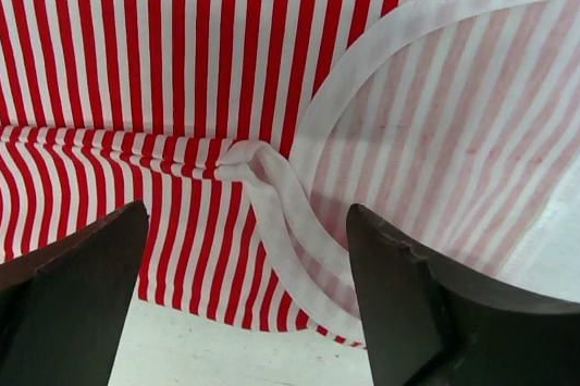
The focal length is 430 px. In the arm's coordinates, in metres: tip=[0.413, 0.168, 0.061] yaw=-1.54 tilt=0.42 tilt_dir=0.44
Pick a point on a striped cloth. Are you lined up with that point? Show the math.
Striped cloth: pixel (109, 45)
Going straight down, the gripper lands at: (267, 157)
Gap right in the picture: about -0.065 m
Gap up in the picture: about 0.046 m
Picture right, in the arm's axes = (cos(yaw), sin(yaw)) = (cos(-1.54), sin(-1.54)) = (0.031, -1.000)
Picture up, in the arm's axes = (-sin(yaw), cos(yaw)) = (1.000, 0.031)
Move = gap right * picture right + gap up * picture up = -0.065 * (0.031, -1.000) + 0.046 * (1.000, 0.031) = (0.044, 0.066) m
New position = tip + move = (0.413, 0.168) + (0.044, 0.066) = (0.457, 0.234) m
Distance to move = sqrt(0.044^2 + 0.066^2) = 0.079 m
Lined up (within 0.02 m)? 0.079 >= 0.02, so no
